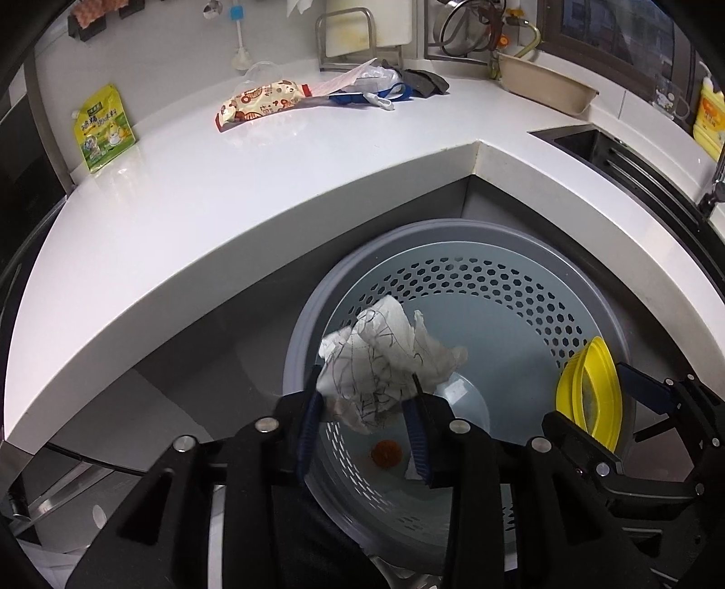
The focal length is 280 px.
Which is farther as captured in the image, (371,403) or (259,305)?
(259,305)

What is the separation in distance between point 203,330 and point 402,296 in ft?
0.600

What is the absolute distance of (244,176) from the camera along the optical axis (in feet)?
0.543

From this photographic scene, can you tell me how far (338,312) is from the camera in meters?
0.203

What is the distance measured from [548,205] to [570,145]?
0.197 m

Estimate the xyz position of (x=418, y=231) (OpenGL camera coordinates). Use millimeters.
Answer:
(45, 58, -217)

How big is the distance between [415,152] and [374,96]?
0.135m

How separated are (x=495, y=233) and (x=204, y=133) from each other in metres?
0.354

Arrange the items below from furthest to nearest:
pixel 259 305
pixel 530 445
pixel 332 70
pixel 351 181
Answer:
pixel 332 70
pixel 259 305
pixel 351 181
pixel 530 445

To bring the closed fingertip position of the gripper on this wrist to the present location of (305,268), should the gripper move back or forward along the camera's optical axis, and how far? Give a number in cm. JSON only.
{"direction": "forward", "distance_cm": 5.8}

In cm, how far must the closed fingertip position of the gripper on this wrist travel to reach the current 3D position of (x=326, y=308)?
6.7

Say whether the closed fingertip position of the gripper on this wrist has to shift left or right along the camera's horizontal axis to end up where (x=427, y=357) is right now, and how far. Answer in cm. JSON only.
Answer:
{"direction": "right", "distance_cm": 2.5}

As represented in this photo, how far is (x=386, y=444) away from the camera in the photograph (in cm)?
33.0

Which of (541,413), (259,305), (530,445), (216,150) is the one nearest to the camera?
(530,445)

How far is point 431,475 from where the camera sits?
63 millimetres

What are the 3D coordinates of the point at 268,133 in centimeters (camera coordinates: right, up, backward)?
(-8.9, 16.0, -21.7)

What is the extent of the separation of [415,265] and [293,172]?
13.3 centimetres

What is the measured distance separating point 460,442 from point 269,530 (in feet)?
0.178

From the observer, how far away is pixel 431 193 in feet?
0.751

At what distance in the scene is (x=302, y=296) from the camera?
0.677ft

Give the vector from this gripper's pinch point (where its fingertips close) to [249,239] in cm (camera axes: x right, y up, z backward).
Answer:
(-5.9, 6.8, -0.3)

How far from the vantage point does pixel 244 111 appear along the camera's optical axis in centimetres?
24.7

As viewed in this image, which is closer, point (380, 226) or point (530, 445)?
point (530, 445)

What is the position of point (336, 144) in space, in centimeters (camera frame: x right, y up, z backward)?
(-2.0, 12.0, -18.6)

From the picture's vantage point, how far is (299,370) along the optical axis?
0.157 meters

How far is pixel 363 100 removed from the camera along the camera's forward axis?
0.255 meters

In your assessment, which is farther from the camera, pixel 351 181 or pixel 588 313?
pixel 588 313
